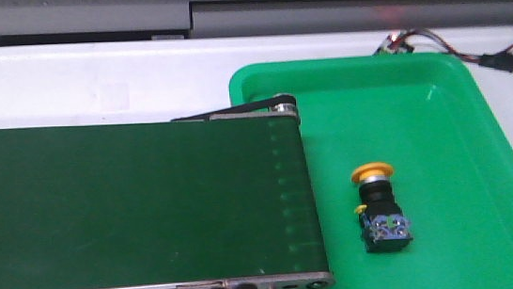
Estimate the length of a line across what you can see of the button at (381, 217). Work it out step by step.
True size ≈ 8.2 cm
Opposite edges: (368, 163), (390, 251)
Size in the image = sqrt((390 - 368)^2 + (251 - 163)^2) = 91 px
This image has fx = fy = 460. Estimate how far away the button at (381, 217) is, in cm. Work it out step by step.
Depth = focal length * true size / size in the image = 460 * 8.2 / 91 = 41.5 cm
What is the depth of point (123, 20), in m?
0.53
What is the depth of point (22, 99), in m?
0.50
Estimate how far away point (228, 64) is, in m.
0.54
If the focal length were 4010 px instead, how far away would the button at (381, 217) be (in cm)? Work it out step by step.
Depth = focal length * true size / size in the image = 4010 * 8.2 / 91 = 361.3 cm
